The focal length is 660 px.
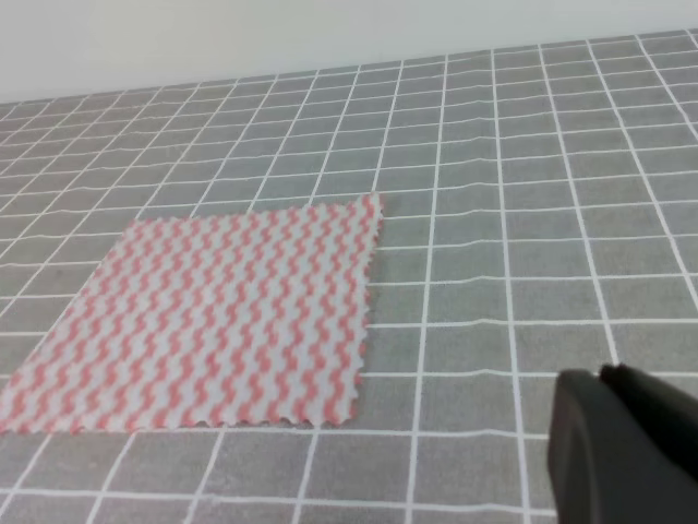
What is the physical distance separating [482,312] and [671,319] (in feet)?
0.302

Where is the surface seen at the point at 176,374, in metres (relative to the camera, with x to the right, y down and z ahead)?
(-0.087, 0.051, 0.360)

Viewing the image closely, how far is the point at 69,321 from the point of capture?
41.6 centimetres

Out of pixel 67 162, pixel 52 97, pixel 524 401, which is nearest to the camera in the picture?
pixel 524 401

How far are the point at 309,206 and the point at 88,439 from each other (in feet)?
0.746

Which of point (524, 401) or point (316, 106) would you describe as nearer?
point (524, 401)

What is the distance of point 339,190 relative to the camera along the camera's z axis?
0.497 metres

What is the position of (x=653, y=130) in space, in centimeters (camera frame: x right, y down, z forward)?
(23.4, -11.1, 49.4)

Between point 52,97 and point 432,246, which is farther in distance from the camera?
point 52,97

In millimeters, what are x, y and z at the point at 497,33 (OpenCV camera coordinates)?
(163, -251, 678)

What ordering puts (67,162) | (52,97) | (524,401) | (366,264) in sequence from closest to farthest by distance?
(524,401) → (366,264) → (67,162) → (52,97)

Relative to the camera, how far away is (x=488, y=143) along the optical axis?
1.702 feet

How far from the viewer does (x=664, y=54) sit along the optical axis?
60.3 centimetres

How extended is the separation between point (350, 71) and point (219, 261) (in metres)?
0.341

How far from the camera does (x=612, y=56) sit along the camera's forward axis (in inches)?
24.30

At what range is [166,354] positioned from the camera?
374mm

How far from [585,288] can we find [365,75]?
0.398 metres

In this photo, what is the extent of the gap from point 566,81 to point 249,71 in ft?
1.120

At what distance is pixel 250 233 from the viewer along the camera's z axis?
0.466 m

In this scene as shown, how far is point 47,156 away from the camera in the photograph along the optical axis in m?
0.641

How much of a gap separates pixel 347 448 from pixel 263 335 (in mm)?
97

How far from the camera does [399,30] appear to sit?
2.268 ft

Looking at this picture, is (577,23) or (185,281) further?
(577,23)
